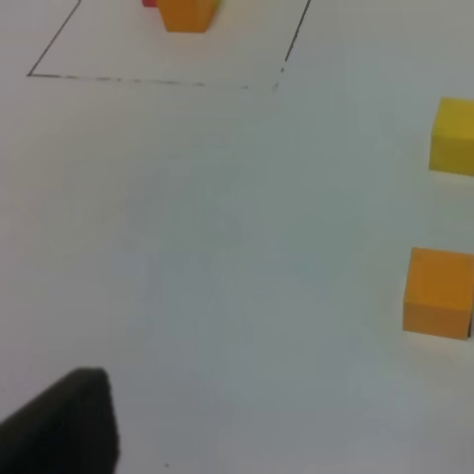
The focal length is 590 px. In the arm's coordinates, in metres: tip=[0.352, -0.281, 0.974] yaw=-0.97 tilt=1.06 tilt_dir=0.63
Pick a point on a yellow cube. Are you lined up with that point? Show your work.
Yellow cube: pixel (463, 134)
Going straight down, the gripper lands: below the picture
Offset right in the picture ≈ 0.092 m
Offset up in the picture ≈ 0.268 m
Picture right, in the arm's axes = (cos(yaw), sin(yaw)) = (cos(-0.97), sin(-0.97)) = (0.565, -0.825)
Picture up, in the arm's axes = (-sin(yaw), cos(yaw)) = (0.825, 0.565)
Move = offset right · picture right + offset up · picture up = 0.092 · (0.565, -0.825) + 0.268 · (0.825, 0.565) = (0.273, 0.076) m
New position = tip + move = (0.352, -0.281) + (0.273, 0.076) = (0.625, -0.205) m
Length of the move = √(0.273² + 0.076²) = 0.283 m
Lined up (within 0.02 m)? 0.283 ≥ 0.02, so no
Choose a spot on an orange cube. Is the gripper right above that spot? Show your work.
Orange cube: pixel (441, 292)
Going straight down, the gripper lands: below the picture
Offset right in the picture ≈ 0.060 m
Offset up in the picture ≈ 0.139 m
Picture right, in the arm's axes = (cos(yaw), sin(yaw)) = (cos(-0.97), sin(-0.97)) = (0.565, -0.825)
Picture up, in the arm's axes = (-sin(yaw), cos(yaw)) = (0.825, 0.565)
Move = offset right · picture right + offset up · picture up = 0.060 · (0.565, -0.825) + 0.139 · (0.825, 0.565) = (0.149, 0.029) m
New position = tip + move = (0.352, -0.281) + (0.149, 0.029) = (0.501, -0.252) m
Length of the move = √(0.149² + 0.029²) = 0.152 m
Lined up (within 0.02 m)? 0.152 ≥ 0.02, so no
